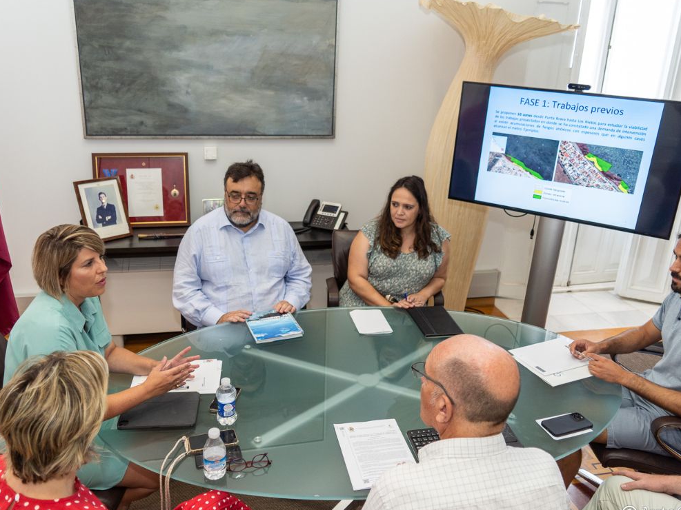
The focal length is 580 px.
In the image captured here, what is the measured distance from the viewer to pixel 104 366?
1561 millimetres

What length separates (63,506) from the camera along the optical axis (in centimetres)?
139

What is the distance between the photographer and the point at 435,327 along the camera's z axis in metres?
2.57

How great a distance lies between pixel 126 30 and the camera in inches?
137

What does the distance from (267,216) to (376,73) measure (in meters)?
1.44

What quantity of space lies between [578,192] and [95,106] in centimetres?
291

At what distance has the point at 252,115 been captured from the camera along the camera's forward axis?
379 centimetres

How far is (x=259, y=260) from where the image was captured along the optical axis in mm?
3092

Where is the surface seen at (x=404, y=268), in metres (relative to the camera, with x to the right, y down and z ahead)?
(0.34, 0.07, 3.09)

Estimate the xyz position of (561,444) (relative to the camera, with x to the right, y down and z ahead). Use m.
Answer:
(0.71, 0.61, 1.86)

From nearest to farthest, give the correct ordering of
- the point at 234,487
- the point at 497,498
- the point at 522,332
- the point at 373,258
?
the point at 497,498, the point at 234,487, the point at 522,332, the point at 373,258

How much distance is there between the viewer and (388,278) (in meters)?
3.13

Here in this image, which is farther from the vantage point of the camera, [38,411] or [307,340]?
[307,340]

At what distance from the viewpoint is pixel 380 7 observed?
12.5 feet

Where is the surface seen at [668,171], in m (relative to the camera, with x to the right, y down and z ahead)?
(1.68, -0.42, 2.93)

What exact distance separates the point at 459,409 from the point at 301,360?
1.00 metres

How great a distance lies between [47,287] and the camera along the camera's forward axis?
203 centimetres

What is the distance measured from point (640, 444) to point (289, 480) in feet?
4.61

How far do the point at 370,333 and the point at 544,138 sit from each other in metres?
1.60

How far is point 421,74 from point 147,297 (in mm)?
2393

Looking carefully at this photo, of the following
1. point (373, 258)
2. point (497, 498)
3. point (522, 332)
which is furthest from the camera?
point (373, 258)

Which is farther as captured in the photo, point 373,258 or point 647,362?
point 647,362
